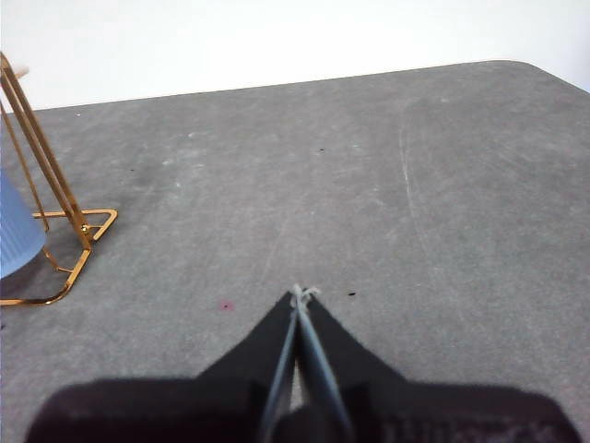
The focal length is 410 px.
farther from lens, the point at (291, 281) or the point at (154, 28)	The point at (154, 28)
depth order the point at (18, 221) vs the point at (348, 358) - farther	The point at (18, 221)
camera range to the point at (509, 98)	57.4 cm
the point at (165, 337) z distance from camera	27.3 cm
